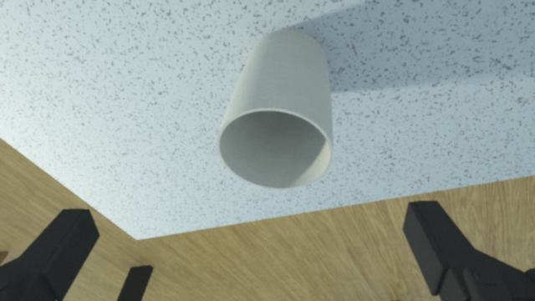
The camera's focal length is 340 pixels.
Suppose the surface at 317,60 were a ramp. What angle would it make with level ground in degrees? 86°
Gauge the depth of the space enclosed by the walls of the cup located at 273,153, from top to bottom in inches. 4.1 inches
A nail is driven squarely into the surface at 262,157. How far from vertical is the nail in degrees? 89°
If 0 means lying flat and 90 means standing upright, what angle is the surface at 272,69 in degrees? 88°
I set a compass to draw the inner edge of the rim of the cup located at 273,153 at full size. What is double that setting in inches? 2.9 inches
